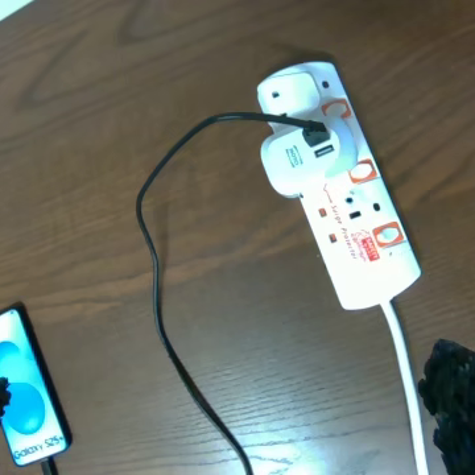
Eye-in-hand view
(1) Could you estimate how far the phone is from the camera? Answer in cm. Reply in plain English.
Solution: The camera sees the phone at a depth of 44.8cm.
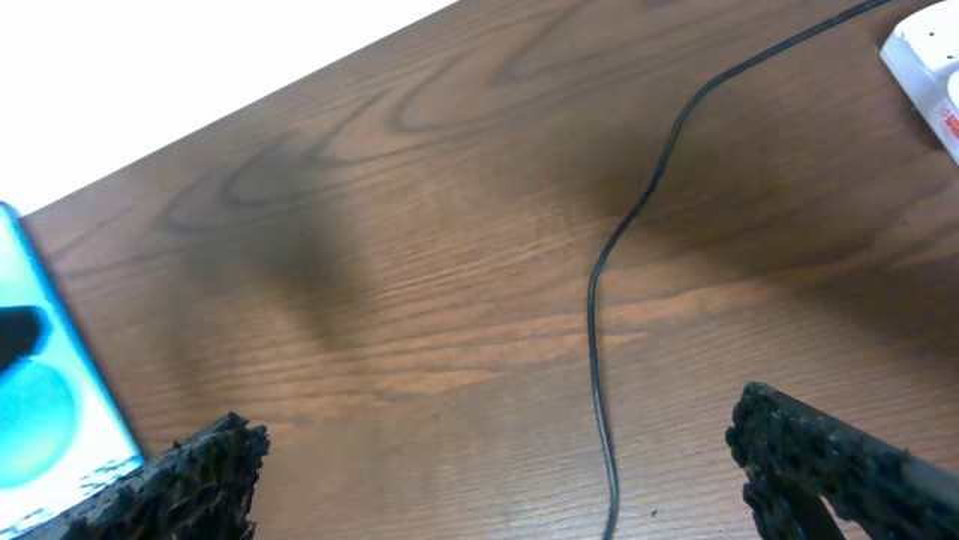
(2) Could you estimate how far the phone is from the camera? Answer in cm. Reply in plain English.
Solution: The camera sees the phone at a depth of 21.1cm.
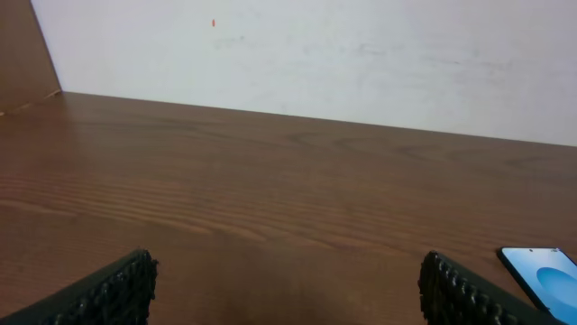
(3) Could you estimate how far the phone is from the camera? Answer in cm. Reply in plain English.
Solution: The camera sees the phone at a depth of 30.9cm.
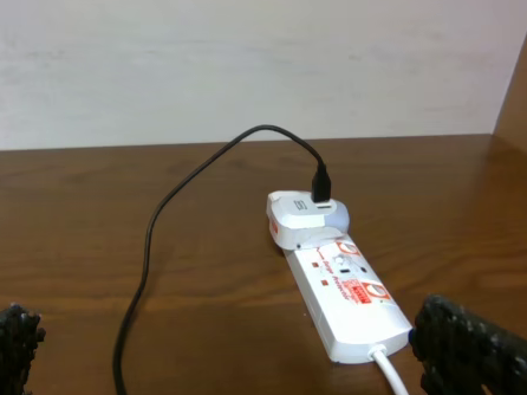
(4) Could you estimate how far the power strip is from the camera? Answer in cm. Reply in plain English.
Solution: The camera sees the power strip at a depth of 27.8cm.
